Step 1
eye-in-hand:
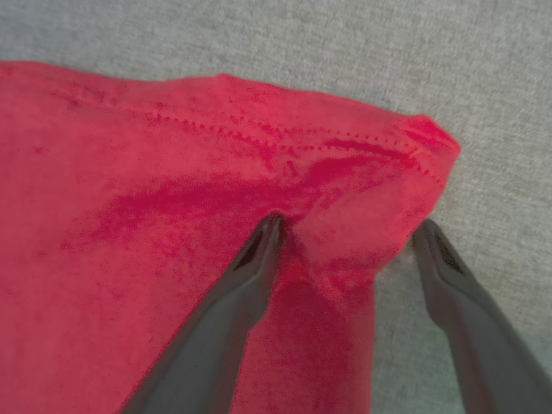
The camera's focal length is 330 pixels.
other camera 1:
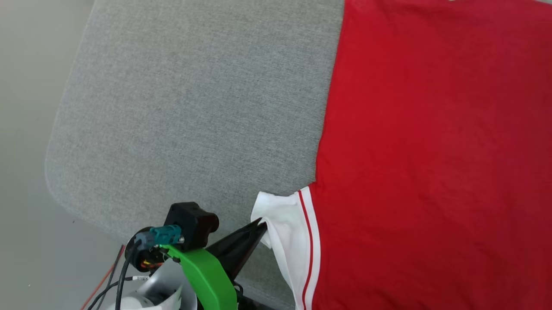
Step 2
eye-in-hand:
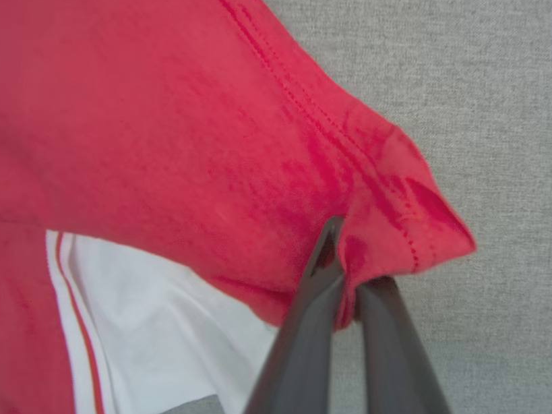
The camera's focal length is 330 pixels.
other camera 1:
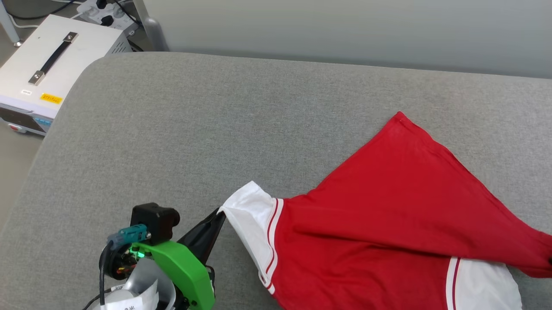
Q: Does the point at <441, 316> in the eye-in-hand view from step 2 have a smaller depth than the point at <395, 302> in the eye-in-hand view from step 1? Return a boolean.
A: False
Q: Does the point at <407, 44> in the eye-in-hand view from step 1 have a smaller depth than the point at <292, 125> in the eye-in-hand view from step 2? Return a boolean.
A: True
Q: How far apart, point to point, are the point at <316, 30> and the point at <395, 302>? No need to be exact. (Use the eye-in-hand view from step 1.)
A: 103 mm.
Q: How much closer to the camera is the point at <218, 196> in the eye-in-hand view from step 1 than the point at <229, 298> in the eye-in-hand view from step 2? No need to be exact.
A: 41 mm.
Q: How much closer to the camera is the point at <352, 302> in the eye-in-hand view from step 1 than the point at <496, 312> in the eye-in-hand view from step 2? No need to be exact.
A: 30 mm.
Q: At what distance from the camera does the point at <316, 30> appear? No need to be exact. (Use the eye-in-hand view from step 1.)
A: 119 mm.
